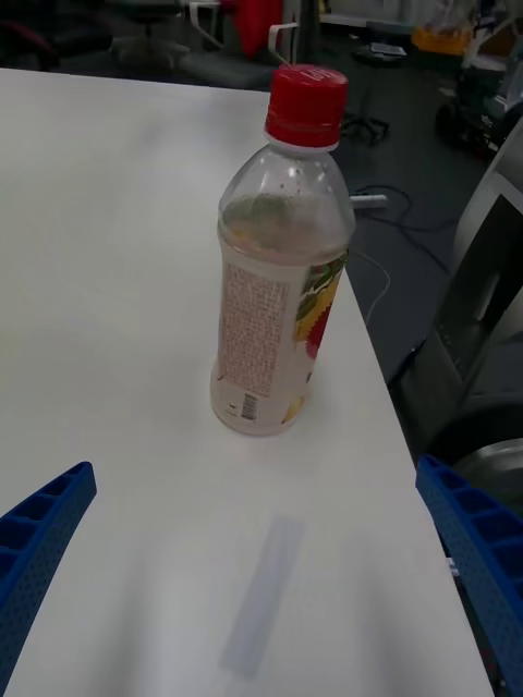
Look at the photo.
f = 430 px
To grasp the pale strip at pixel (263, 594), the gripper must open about 1.8cm.
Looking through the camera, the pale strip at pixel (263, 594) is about 22.6cm away.
